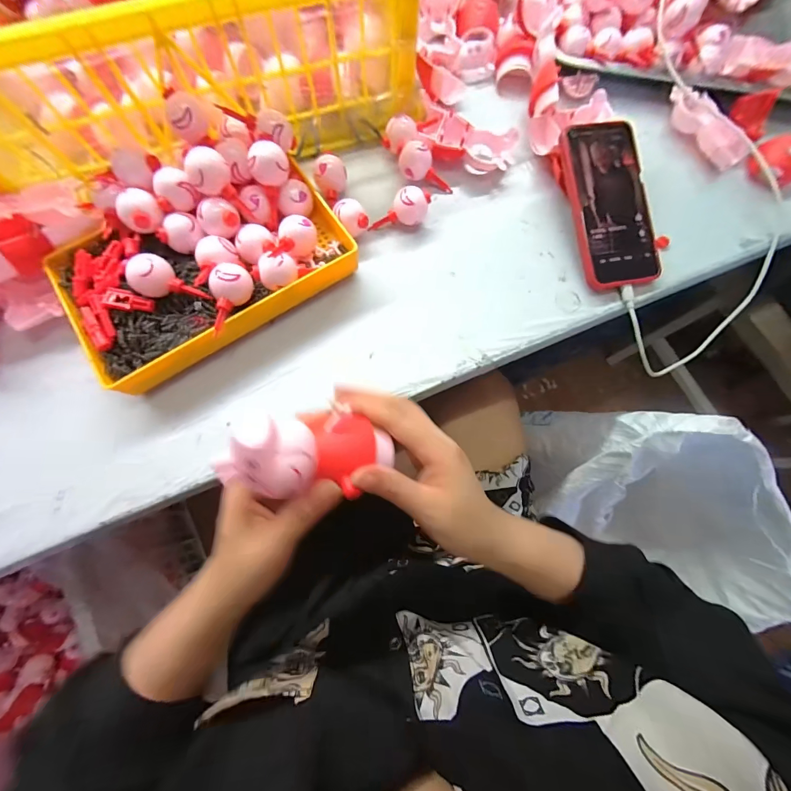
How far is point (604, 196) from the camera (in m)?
0.34
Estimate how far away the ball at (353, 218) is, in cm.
35.1
